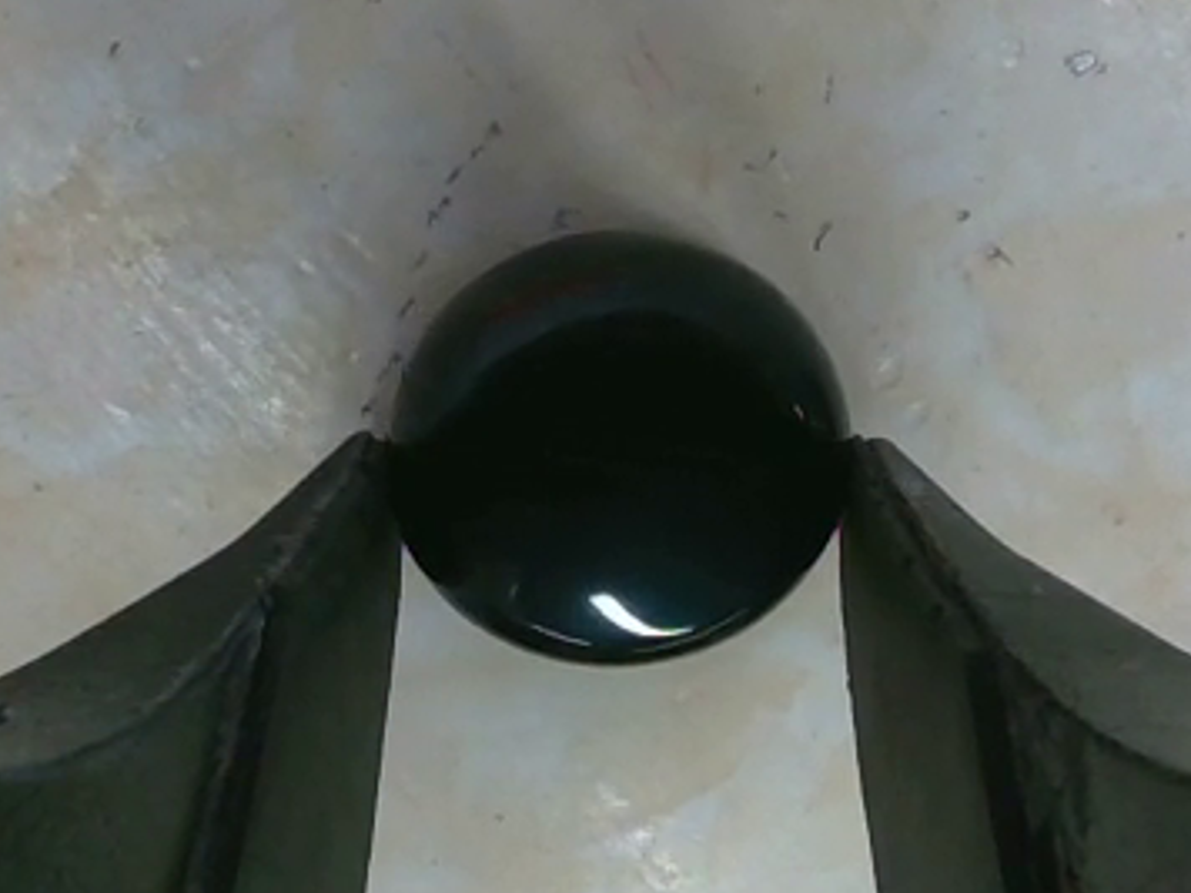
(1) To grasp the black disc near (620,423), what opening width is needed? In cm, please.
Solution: 4.6 cm.
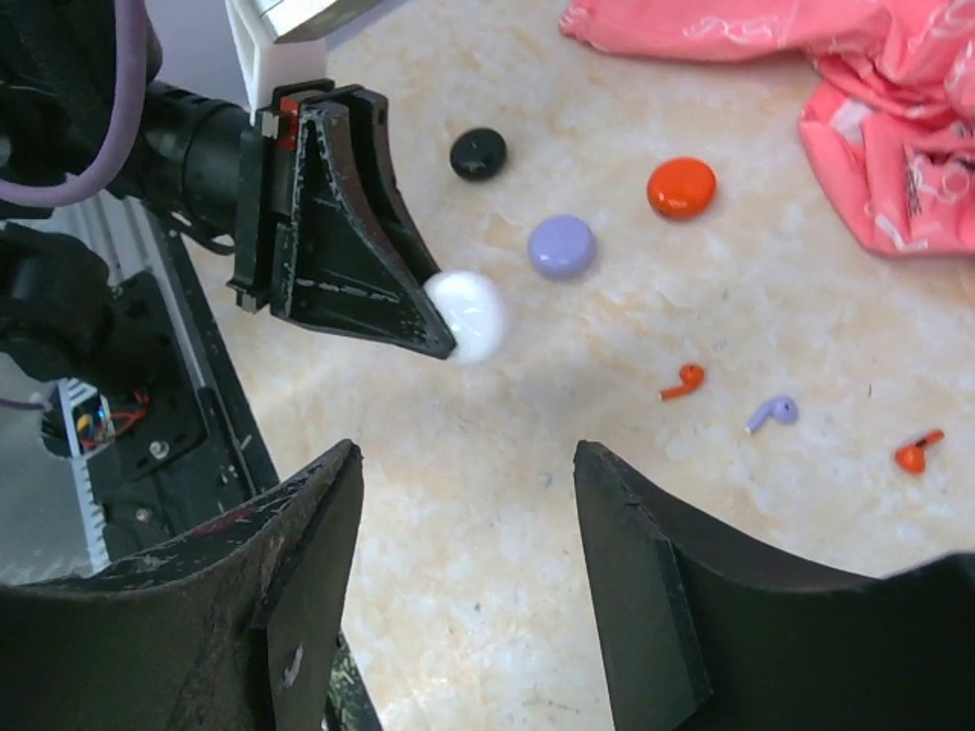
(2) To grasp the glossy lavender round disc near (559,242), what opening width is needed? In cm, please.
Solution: 4.7 cm.
